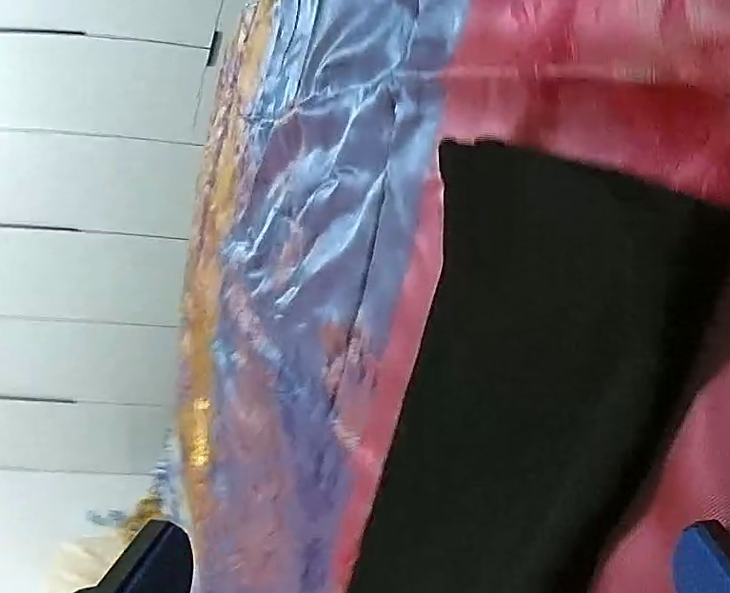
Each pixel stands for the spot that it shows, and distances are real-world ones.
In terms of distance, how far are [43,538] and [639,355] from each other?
2.598 meters

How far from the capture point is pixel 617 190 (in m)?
0.143

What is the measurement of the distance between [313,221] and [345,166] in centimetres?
7.6

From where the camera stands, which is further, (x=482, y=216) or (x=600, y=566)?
(x=482, y=216)

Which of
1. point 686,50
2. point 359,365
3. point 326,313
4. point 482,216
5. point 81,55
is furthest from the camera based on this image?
point 81,55

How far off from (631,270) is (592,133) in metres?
0.056

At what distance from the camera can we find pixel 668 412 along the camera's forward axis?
12.2cm

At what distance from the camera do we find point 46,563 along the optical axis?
75.80 inches

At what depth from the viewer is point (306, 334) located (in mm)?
467

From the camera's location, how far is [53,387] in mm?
2358

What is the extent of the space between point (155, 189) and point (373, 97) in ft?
6.792

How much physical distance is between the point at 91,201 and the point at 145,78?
52.0cm

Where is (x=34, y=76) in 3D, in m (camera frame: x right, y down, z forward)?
(-1.285, -0.868, 1.900)

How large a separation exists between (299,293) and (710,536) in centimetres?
42.4

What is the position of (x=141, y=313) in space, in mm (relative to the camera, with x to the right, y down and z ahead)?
(-957, 57, 2389)

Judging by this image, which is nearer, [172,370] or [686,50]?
[686,50]

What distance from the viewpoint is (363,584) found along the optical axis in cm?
29.7

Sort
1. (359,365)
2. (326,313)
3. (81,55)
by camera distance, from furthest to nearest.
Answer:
(81,55)
(326,313)
(359,365)

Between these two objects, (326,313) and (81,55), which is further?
(81,55)

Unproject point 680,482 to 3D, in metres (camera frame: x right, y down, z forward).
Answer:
(0.071, 0.041, 0.115)

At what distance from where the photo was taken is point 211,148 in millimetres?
1439

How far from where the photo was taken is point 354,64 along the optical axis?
40.4 cm

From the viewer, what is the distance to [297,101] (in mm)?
557
